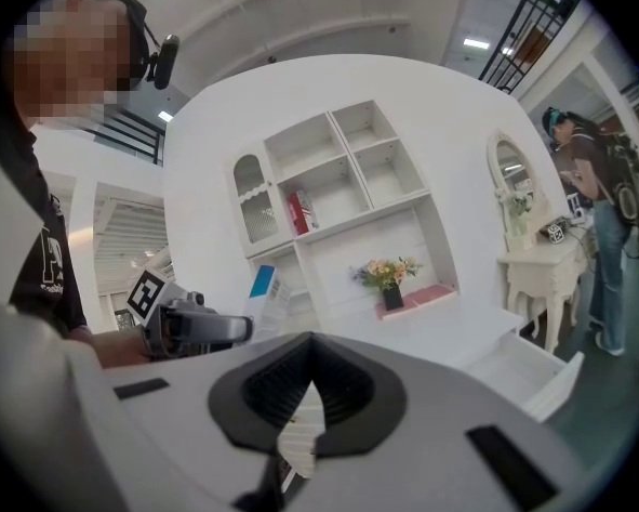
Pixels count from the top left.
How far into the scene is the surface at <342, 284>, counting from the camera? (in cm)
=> Estimated at 98.5cm.
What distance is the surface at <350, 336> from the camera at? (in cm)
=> Somewhere near 70.2cm.
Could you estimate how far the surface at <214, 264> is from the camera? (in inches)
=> It's about 46.3in away.
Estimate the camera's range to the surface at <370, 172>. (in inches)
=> Estimated at 36.9in.
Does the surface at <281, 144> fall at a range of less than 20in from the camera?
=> no
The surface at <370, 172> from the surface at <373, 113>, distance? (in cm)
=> 37.2cm or so.
